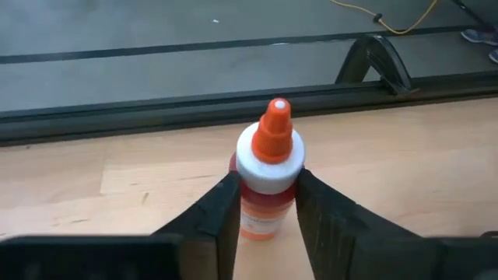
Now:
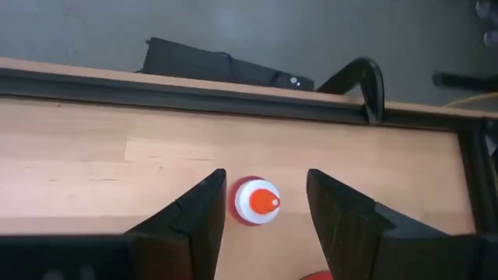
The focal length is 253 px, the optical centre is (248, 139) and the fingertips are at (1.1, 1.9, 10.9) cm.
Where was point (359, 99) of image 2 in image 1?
[374, 76]
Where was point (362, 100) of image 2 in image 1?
[379, 77]
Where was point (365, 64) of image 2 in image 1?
[365, 38]
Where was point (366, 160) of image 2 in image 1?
[416, 142]
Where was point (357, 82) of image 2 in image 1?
[369, 66]
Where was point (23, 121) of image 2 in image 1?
out of view
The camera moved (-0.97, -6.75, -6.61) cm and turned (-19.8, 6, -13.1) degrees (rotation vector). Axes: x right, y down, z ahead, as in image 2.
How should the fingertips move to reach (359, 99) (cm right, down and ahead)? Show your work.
In image 1: (374, 76)
Lens distortion: small
Corrected for the turn = (374, 76) rotated by (19.8, -6, 13.1) degrees = (379, 10)
Shift in y = 10 − 99 = -89 px
Pixels from centre = 10 − 139 = -129 px
Depth = (focal length × move down − pixels from centre × move ahead) ÷ shift = (253 × (-6.75) − (-129) × (-6.61)) ÷ (-89) = (-1707.75 − 852.69) ÷ (-89) = -2560.44 ÷ (-89) = 28.8 cm
Right of the camera ≈ 12.8 cm
Down from the camera ≈ -4.6 cm
From the fingertips = (right, down, depth) − fingertips = (12.8, -4.6, 28.8) − (1.1, 1.9, 10.9) = (11.7, -6.5, 17.9) cm
If I closed now, would that point be between the fingertips? no
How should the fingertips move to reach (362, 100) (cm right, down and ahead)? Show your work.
In image 1: (379, 77)
Lens distortion: small
Corrected for the turn = (379, 77) rotated by (19.8, -6, 13.1) degrees = (384, 12)
Shift in y = 12 − 100 = -88 px
Pixels from centre = 12 − 139 = -127 px
Depth = (focal length × move down − pixels from centre × move ahead) ÷ shift = (253 × (-6.75) − (-127) × (-6.61)) ÷ (-88) = (-1707.75 − 839.47) ÷ (-88) = -2547.22 ÷ (-88) = 28.9 cm
Right of the camera = (x − centre x) × depth ÷ focal length = (362 − 248) × 28.9 ÷ 253 = 13.0 cm
Down from the camera = (y − centre y) × depth ÷ focal length = (100 − 139) × 28.9 ÷ 253 = -4.5 cm
From the fingertips = (right, down, depth) − fingertips = (13.0, -4.5, 28.9) − (1.1, 1.9, 10.9) = (11.9, -6.4, 18.0) cm
If I closed now, would that point be between the fingertips? no
